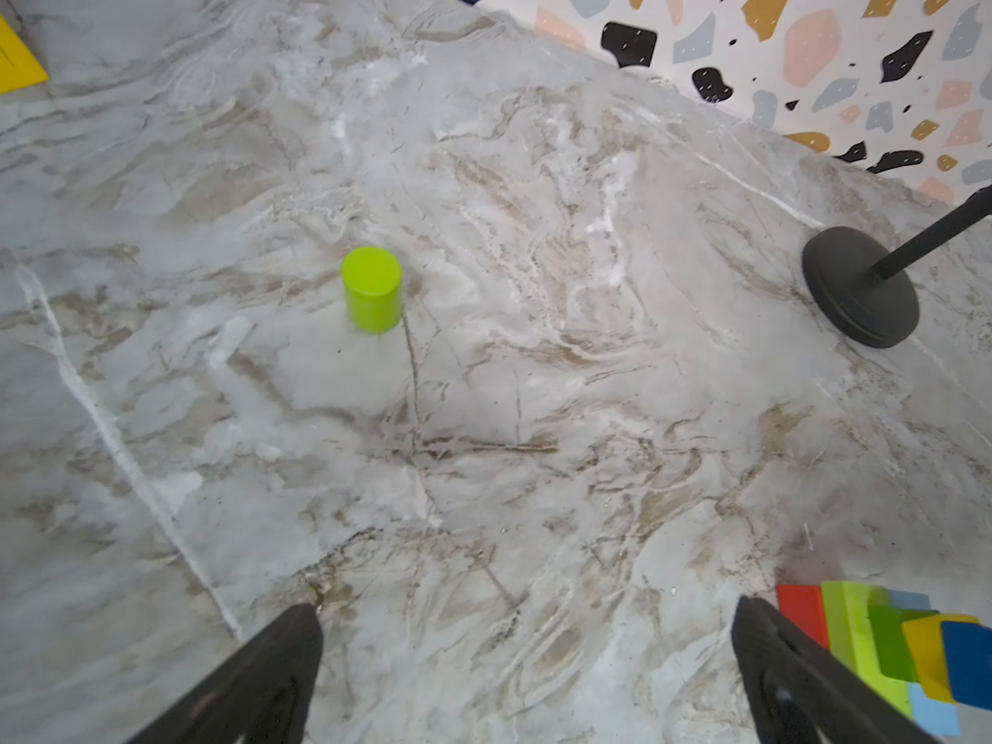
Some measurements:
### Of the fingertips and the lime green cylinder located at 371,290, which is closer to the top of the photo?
The lime green cylinder located at 371,290.

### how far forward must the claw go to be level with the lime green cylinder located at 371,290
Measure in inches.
6 in.

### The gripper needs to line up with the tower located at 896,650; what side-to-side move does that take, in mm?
177 mm right.

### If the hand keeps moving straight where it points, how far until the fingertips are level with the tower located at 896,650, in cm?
6 cm.

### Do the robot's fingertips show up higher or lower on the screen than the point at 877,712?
Higher.

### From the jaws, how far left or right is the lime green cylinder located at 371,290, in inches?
3 in left.

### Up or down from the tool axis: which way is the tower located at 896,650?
Down.

